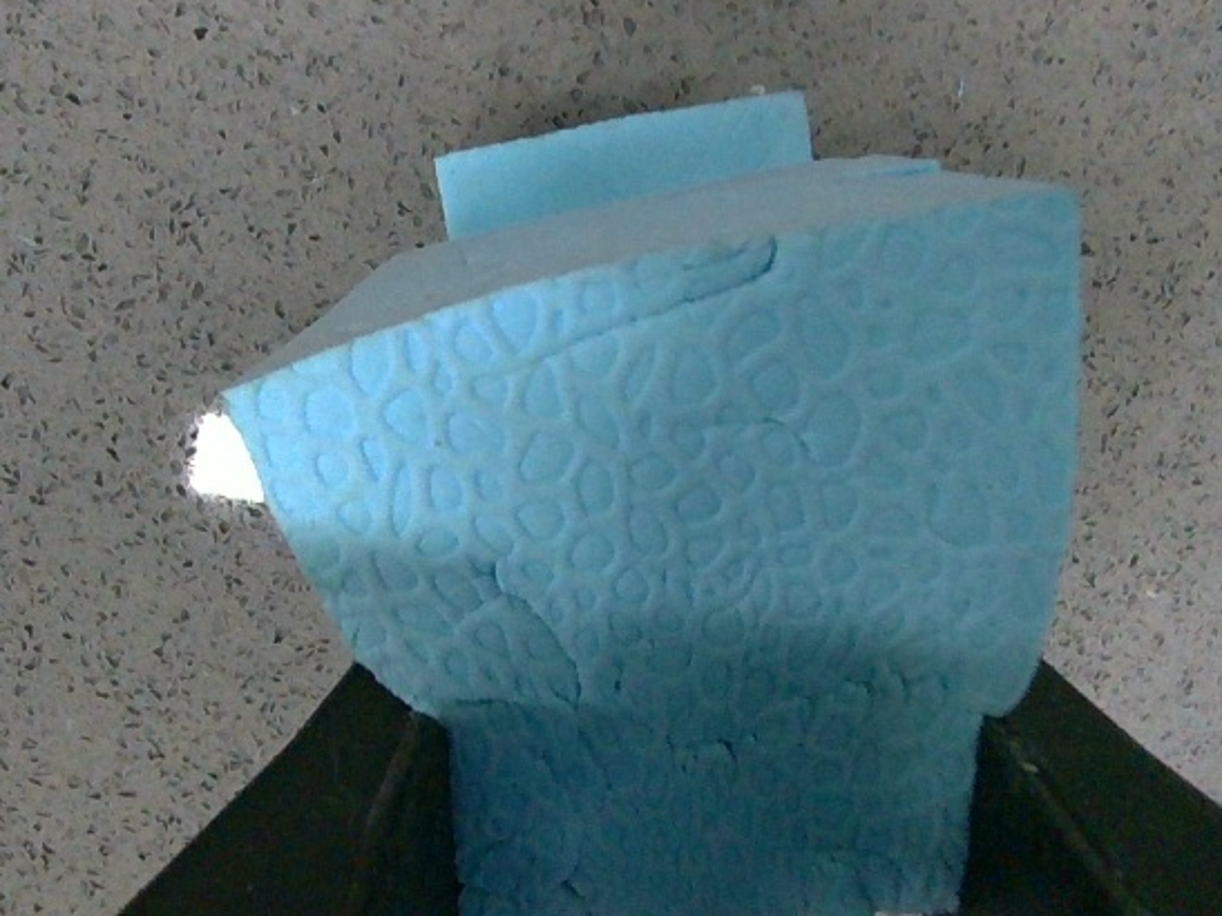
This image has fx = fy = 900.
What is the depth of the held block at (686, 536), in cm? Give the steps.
Real size ~ 5.9 cm
Endpoints: (290, 540), (1067, 534)
Size in pixels = sqrt((1067 - 290)**2 + (540 - 534)**2) = 777 px
Distance from the camera = focal length * real size / size in pixels = 900 * 5.9 / 777 = 6.8 cm
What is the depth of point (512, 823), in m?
0.073
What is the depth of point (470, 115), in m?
0.187
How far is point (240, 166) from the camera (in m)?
0.183
